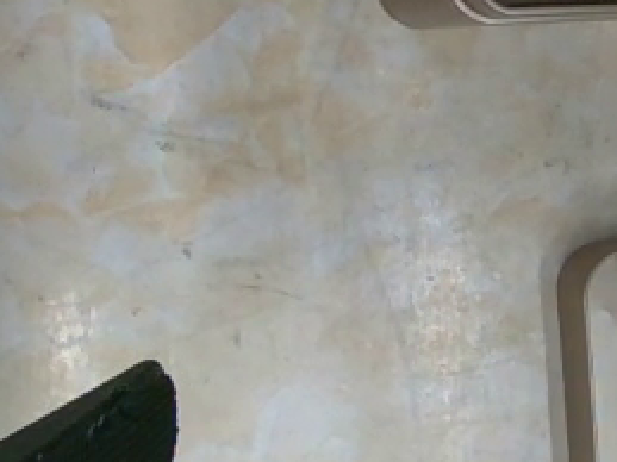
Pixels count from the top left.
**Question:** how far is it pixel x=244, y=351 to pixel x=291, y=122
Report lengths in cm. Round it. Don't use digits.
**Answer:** Seven centimetres

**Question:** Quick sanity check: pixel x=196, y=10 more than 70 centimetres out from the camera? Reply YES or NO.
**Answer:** NO

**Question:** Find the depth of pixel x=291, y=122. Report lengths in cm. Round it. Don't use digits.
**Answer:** Thirty centimetres

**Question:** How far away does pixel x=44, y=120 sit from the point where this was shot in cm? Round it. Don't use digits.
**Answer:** Twenty-eight centimetres

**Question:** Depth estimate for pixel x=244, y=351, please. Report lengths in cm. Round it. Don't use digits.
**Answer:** Thirty-one centimetres

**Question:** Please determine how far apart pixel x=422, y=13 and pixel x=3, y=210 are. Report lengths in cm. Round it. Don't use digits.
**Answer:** Twelve centimetres

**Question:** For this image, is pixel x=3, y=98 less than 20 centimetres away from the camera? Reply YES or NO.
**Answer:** NO

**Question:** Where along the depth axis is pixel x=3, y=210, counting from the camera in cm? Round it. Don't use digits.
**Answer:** Twenty-eight centimetres

